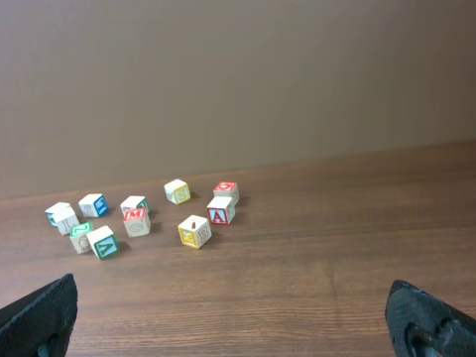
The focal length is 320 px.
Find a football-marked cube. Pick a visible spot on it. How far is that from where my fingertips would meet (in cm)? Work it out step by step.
Where the fingertips would meet: at (231, 295), depth: about 9.5 cm
Football-marked cube: at (193, 228), depth: about 41.8 cm
Forward = object depth - fingertip depth = 41.8 - 9.5 = 32.3 cm
Right of the fingertips: about -4.9 cm
Down from the fingertips: about 3.1 cm
Total distance = sqrt(forward^2 + right^2 + down^2) = sqrt(32.3^2 + (-4.9)^2 + 3.1^2) = 32.8 cm
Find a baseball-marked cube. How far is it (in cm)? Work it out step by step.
Position in the image: (92, 203)
Edges: (81, 210), (105, 201)
Size in pixels = sqrt((105 - 81)^2 + (210 - 201)^2) = 26 px
True size: about 4.1 cm
Distance = focal length * true size / size in pixels = 320 * 4.1 / 26 = 50.5 cm
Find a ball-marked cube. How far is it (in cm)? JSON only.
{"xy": [177, 188], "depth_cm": 54.0}
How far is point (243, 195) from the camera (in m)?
0.539
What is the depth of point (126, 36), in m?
0.545
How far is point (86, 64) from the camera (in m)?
0.568
